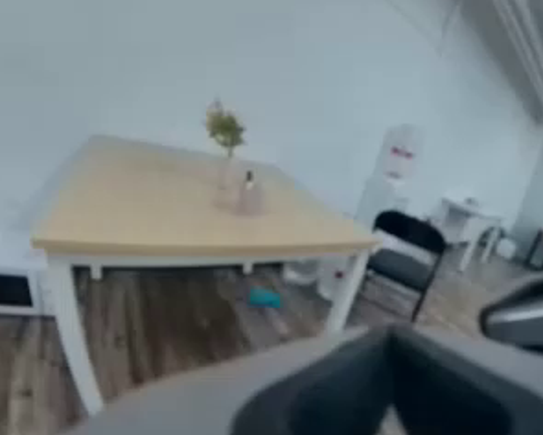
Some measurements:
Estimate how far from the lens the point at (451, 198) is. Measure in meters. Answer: ~2.919 m
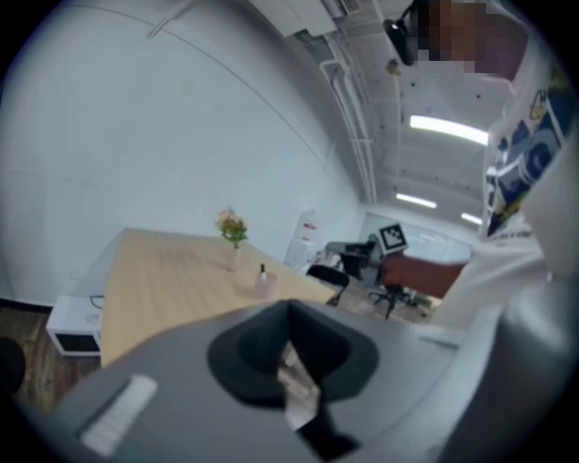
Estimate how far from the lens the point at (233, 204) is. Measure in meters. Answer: ~1.218 m
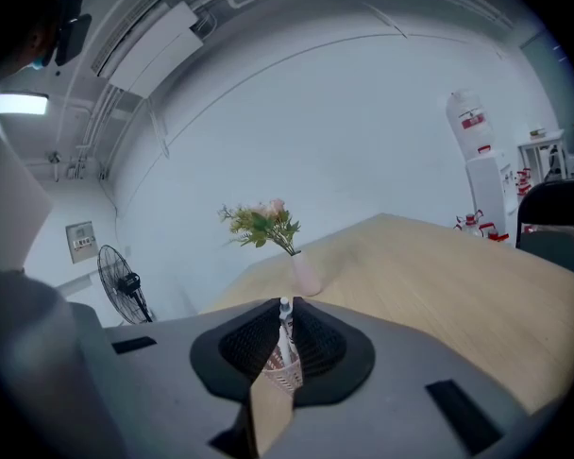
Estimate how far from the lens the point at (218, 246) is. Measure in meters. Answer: ~1.110 m
